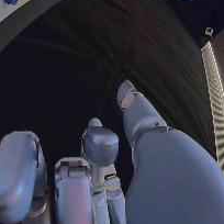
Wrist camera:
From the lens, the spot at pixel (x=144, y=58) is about 1.26 m away.
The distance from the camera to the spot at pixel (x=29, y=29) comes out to 0.80 m.
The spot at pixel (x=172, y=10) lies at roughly 2.35 m from the camera.
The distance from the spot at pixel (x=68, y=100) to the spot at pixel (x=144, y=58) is 0.77 m.
